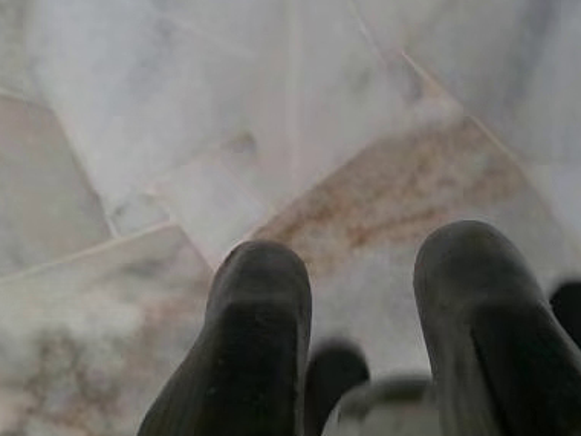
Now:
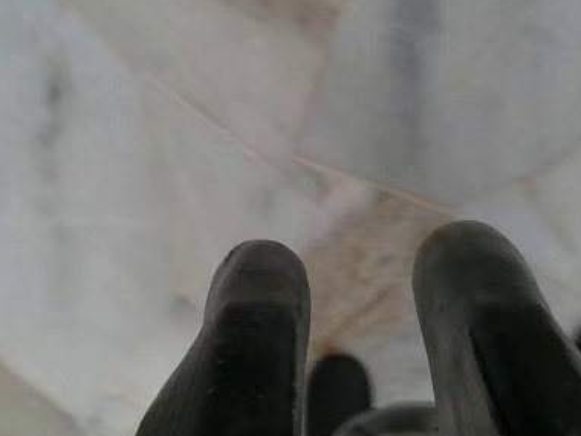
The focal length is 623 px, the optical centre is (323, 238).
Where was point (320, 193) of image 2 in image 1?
[413, 95]
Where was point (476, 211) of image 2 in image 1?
[546, 175]
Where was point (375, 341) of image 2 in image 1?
[406, 251]
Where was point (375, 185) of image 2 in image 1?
[464, 111]
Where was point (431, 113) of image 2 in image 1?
[543, 69]
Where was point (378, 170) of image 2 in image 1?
[474, 98]
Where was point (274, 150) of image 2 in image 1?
[388, 39]
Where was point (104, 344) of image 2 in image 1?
[159, 146]
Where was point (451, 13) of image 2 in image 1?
out of view
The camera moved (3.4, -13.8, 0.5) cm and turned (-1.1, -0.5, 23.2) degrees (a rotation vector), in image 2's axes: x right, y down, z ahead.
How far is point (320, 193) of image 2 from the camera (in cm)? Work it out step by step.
Match in image 1: (413, 95)
Lens distortion: small
Corrected for the turn = (413, 95) rotated by (1.1, 0.5, -23.2) degrees = (352, 57)
Parallax in y = 57 − 193 = -136 px
Pixels from centre = 57 − 238 = -181 px
Depth = (focal length × move down − pixels from centre × move ahead) / parallax = (623 × (-13.8) − (-181) × 0.5) / (-136) = (-8597.4 − (-90.5)) / (-136) = -8506.9 / (-136) = 62.6 cm
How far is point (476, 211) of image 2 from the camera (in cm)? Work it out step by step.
Match in image 1: (546, 175)
Lens distortion: small
Corrected for the turn = (546, 175) rotated by (1.1, 0.5, -23.2) degrees = (507, 79)
Parallax in y = 79 − 211 = -132 px
Pixels from centre = 79 − 238 = -159 px
Depth = (focal length × move down − pixels from centre × move ahead) / parallax = (623 × (-13.8) − (-159) × 0.5) / (-132) = (-8597.4 − (-79.5)) / (-132) = -8517.9 / (-132) = 64.5 cm
